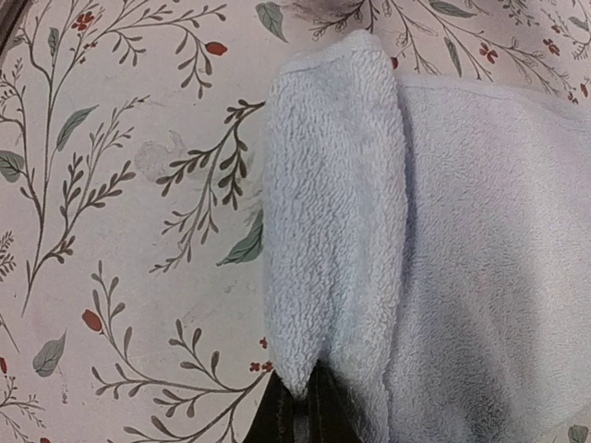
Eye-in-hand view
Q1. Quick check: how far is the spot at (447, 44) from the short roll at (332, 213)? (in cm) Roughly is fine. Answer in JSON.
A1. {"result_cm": 13}

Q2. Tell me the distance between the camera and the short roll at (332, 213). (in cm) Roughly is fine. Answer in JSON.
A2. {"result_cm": 10}

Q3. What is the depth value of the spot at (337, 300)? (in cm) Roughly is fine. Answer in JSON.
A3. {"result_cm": 9}

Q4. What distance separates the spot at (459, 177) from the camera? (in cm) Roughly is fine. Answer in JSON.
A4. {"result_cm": 12}

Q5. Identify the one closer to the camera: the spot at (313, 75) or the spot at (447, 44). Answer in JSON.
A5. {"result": "spot at (313, 75)"}

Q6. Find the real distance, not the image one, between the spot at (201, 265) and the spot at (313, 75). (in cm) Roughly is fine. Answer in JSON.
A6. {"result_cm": 8}

